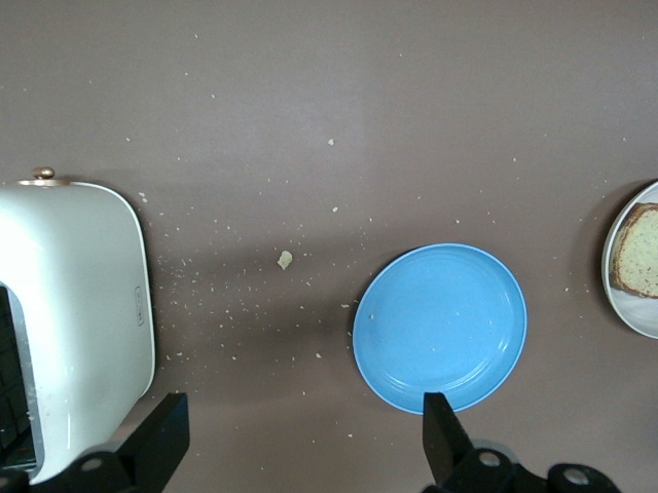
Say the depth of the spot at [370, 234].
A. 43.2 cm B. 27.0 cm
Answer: A. 43.2 cm
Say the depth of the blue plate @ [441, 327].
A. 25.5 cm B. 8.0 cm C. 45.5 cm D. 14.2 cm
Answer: C. 45.5 cm
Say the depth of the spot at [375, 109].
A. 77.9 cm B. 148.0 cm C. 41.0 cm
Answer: C. 41.0 cm
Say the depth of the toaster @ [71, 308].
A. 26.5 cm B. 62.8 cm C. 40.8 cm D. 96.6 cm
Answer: A. 26.5 cm
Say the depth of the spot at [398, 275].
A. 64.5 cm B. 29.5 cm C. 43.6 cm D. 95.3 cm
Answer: C. 43.6 cm
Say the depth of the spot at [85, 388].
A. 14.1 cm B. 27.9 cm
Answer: B. 27.9 cm
